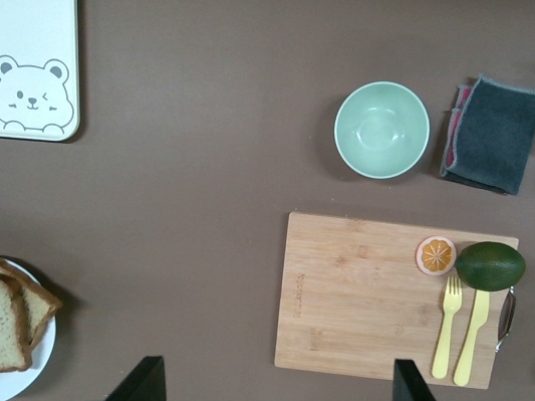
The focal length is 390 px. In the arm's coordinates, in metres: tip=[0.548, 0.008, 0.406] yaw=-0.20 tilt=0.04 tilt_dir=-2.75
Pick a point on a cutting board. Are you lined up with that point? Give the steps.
Cutting board: pixel (360, 310)
Where the gripper would land: (308, 230)
Error right in the image ≈ 0.076 m
Error up in the image ≈ -0.119 m
Image right, in the arm's axes = (cos(yaw), sin(yaw)) = (cos(-0.20), sin(-0.20)) = (0.980, -0.199)
Image up, in the arm's axes = (-sin(yaw), cos(yaw)) = (0.199, 0.980)
Move = error right × image right + error up × image up = 0.076 × (0.980, -0.199) + (-0.119) × (0.199, 0.980) = (0.051, -0.132) m
Goal = tip + move = (0.548, 0.008) + (0.051, -0.132) = (0.599, -0.124) m
Length of the move = √(0.051² + (-0.132)²) = 0.142 m
Lined up (within 0.02 m)? 0.142 ≥ 0.02, so no
